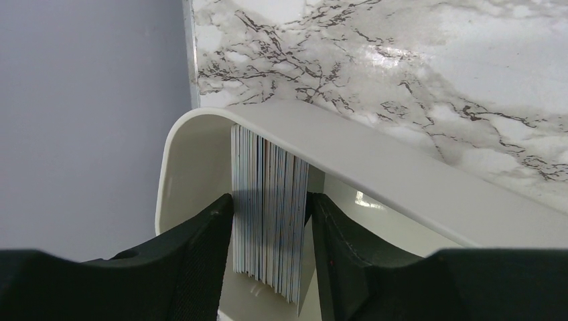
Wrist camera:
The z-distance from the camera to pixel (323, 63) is 169 mm.
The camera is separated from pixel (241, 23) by 186 mm.
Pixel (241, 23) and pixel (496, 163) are 167 mm apart.
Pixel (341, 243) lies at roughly 83 mm from the camera.
